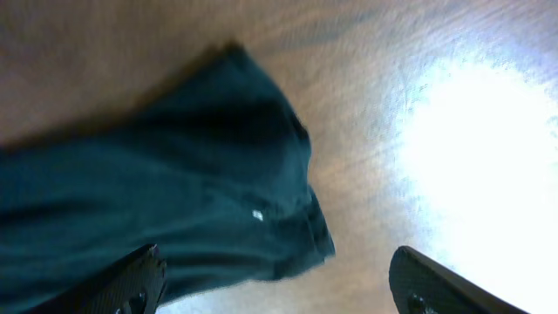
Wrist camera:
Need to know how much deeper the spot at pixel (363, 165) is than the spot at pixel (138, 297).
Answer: 9.9cm
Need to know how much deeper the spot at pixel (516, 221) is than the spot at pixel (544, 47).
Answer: 4.9cm
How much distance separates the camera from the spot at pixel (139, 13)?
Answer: 14.3cm
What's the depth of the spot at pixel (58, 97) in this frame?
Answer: 16.4cm
